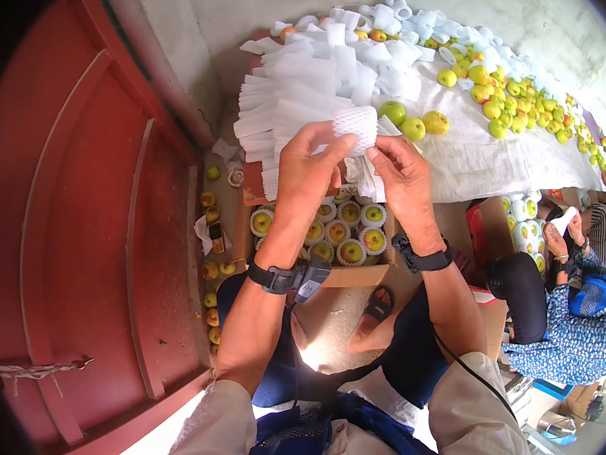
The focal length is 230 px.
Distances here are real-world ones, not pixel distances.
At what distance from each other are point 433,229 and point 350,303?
593 millimetres

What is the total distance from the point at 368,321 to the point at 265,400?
17.99 inches

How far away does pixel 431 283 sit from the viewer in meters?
0.302

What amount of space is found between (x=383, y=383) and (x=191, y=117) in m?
1.064

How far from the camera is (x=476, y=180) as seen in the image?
45.6 centimetres

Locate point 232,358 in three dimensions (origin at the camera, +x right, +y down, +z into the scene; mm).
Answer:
(-103, 184, 283)

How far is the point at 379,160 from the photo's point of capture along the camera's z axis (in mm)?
291

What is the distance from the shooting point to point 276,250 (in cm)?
26.6

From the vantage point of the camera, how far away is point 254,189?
0.481 meters

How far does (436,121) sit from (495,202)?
19.04 inches

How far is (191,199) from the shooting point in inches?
34.13

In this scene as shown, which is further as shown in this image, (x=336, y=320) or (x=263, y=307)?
(x=336, y=320)

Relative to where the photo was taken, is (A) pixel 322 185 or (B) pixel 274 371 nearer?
(A) pixel 322 185

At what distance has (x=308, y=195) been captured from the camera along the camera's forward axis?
25.4cm

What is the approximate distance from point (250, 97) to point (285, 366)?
1.988 feet

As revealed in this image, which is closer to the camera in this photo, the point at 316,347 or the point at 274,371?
the point at 274,371

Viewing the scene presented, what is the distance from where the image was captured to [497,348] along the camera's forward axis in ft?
1.626

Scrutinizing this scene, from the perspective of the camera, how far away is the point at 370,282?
24.76 inches

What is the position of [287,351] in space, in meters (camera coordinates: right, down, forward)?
(-0.032, 0.227, 0.384)

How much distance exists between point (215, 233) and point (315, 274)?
658 millimetres

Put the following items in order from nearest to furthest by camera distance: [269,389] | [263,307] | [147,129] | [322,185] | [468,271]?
[322,185], [263,307], [269,389], [147,129], [468,271]

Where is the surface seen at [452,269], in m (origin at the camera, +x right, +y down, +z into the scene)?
(0.214, 0.060, 0.281)

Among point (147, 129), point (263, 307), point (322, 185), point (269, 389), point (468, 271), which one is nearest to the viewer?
point (322, 185)
